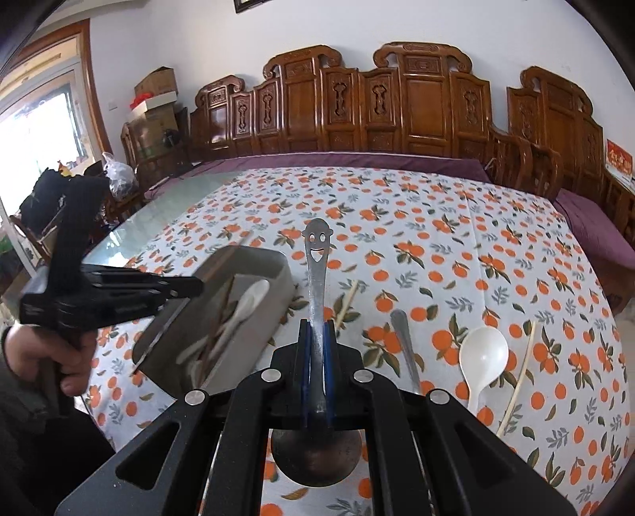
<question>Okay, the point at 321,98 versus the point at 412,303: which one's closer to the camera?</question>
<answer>The point at 412,303.</answer>
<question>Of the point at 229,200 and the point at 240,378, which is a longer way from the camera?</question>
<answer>The point at 229,200.</answer>
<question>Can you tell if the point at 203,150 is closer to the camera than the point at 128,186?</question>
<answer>No.</answer>
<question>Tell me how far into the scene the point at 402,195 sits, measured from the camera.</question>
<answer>19.5 inches.</answer>
